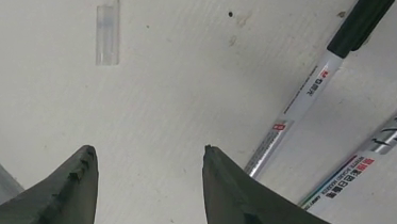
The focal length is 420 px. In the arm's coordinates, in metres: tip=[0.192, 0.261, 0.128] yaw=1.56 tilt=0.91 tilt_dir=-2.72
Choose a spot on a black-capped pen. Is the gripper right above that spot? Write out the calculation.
Black-capped pen: at (361, 18)
Going straight down, the gripper lands at: (240, 121)
Error right in the picture ≈ 0.063 m
Error up in the picture ≈ 0.056 m
Picture right, in the arm's axes = (cos(yaw), sin(yaw)) = (cos(1.56), sin(1.56)) = (0.011, 1.000)
Picture up, in the arm's axes = (-sin(yaw), cos(yaw)) = (-1.000, 0.011)
Move = error right × picture right + error up × picture up = 0.063 × (0.011, 1.000) + 0.056 × (-1.000, 0.011) = (-0.055, 0.064) m
New position = tip + move = (0.192, 0.261) + (-0.055, 0.064) = (0.137, 0.325) m
Distance to move = √((-0.055)² + 0.064²) = 0.084 m
Lined up (within 0.02 m)? 0.084 ≥ 0.02, so no
